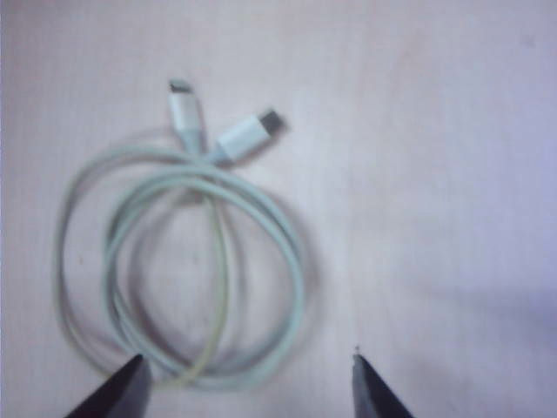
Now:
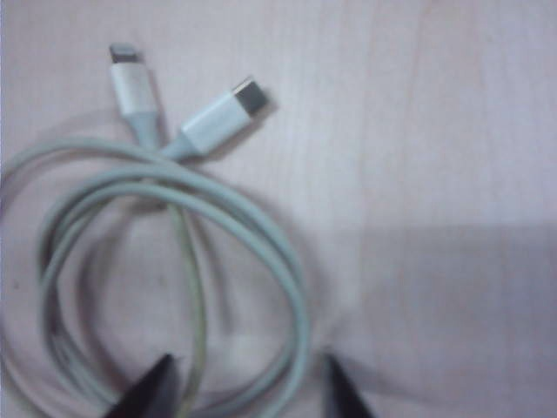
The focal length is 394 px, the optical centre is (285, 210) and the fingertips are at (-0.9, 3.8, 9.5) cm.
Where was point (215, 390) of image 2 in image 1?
[231, 345]
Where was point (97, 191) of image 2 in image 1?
[154, 184]
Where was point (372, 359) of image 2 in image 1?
[353, 322]
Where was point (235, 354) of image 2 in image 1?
[248, 318]
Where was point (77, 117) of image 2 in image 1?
[140, 131]
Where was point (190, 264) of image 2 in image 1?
[218, 243]
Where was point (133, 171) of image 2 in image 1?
[181, 169]
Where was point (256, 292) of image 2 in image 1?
[267, 269]
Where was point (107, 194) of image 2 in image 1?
[161, 187]
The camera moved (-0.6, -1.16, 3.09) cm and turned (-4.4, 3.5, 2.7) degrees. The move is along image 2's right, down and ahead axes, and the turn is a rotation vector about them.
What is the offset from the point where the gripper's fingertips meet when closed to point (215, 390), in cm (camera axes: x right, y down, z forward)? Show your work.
Match in image 1: (231, 345)
Lens distortion: small
Corrected for the turn = (231, 345) rotated by (4.4, -3.5, -2.7) degrees = (213, 316)
Shift in y = 316 - 390 = -74 px
Pixels from centre = 316 - 210 = 106 px
Depth = (focal length · move down - pixels from centre · move ahead) / shift = (394 · (-1.16) - 106 · 3.09) / (-74) = (-457.04 - 327.54) / (-74) = -784.58 / (-74) = 10.6 cm
Right of the camera = (x - centre x) · depth / focal length = (215 - 285) · 10.6 / 394 = -1.9 cm
Down from the camera = (y - centre y) · depth / focal length = (390 - 210) · 10.6 / 394 = 4.8 cm
Offset = (right, down, depth) - fingertips = (-1.9, 4.8, 10.6) - (-0.9, 3.8, 9.5) = (-1.0, 1.0, 1.1) cm
Between the fingers? maybe
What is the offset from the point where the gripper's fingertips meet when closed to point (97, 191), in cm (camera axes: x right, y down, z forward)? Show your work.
Match in image 1: (154, 184)
Lens distortion: small
Corrected for the turn = (154, 184) rotated by (4.4, -3.5, -2.7) degrees = (124, 159)
Shift in y = 159 - 191 = -32 px
Pixels from centre = 159 - 210 = -51 px
Depth = (focal length · move down - pixels from centre · move ahead) / shift = (394 · (-1.16) - (-51) · 3.09) / (-32) = (-457.04 - (-157.59)) / (-32) = -299.45 / (-32) = 9.4 cm
Right of the camera = (x - centre x) · depth / focal length = (97 - 285) · 9.4 / 394 = -4.5 cm
Down from the camera = (y - centre y) · depth / focal length = (191 - 210) · 9.4 / 394 = -0.5 cm
Offset = (right, down, depth) - fingertips = (-4.5, -0.5, 9.4) - (-0.9, 3.8, 9.5) = (-3.6, -4.3, -0.1) cm
Between the fingers? no
